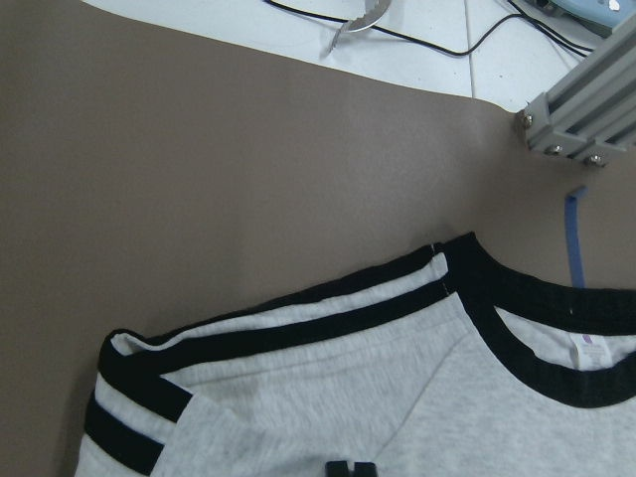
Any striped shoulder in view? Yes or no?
Yes.
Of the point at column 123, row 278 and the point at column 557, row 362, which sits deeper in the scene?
The point at column 557, row 362.
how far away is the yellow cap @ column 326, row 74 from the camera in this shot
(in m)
Not found.
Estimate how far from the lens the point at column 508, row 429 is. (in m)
0.247 m.
